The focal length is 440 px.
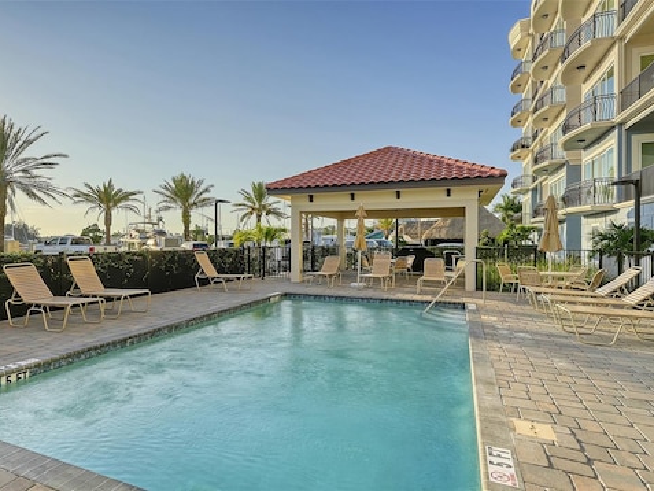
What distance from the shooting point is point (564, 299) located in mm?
8383

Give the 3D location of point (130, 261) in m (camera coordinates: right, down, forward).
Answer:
(-4.82, 0.39, 10.47)

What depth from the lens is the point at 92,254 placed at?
9338mm

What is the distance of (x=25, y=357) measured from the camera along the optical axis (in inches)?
203

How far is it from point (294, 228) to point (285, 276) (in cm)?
254

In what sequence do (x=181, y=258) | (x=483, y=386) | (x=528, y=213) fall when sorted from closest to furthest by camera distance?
(x=483, y=386) < (x=181, y=258) < (x=528, y=213)

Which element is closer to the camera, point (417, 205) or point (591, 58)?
point (417, 205)

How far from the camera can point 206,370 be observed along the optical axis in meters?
5.87

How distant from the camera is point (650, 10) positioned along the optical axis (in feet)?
50.8

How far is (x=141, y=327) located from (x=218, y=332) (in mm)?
1402

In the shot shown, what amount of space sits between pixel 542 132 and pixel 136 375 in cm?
3343

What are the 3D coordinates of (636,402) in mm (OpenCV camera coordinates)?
(2823, 1443, 4390)

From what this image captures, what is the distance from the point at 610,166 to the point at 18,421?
2170 centimetres

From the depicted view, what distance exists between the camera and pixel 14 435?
3727 millimetres

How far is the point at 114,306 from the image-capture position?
913cm

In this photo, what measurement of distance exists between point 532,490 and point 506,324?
5.80 meters

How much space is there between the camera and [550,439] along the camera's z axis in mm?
3484

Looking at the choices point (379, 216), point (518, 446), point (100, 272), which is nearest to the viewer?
point (518, 446)

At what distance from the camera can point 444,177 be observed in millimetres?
12928

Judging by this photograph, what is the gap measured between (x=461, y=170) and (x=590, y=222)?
39.5 feet

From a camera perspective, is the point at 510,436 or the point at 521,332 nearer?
the point at 510,436

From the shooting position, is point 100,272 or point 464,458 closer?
point 464,458

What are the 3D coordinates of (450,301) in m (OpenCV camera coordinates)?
(2.90, 1.32, 10.92)
